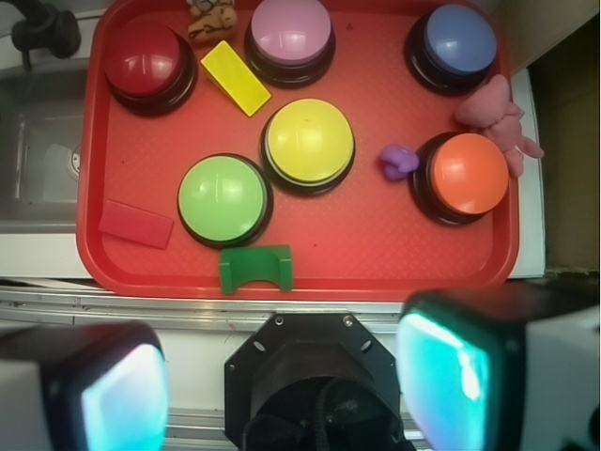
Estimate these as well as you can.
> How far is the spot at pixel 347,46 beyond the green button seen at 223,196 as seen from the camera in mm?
roughly 44 mm
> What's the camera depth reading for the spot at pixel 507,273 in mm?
roughly 289 mm
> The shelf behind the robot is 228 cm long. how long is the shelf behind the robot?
The shelf behind the robot is 228 cm long.
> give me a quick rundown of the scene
A red tray sits on a counter beside a sink, holding six domed push buttons in different colors along with a few blocks and small toys. The gripper is in the foreground, with its two fingers at the bottom left and right.
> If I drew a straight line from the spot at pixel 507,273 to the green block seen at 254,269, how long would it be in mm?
roughly 243 mm
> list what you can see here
red tray, six colored push buttons, toy blocks, small toys, sink, gripper
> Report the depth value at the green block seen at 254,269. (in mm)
roughly 273 mm
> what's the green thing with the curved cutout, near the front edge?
a notched toy block
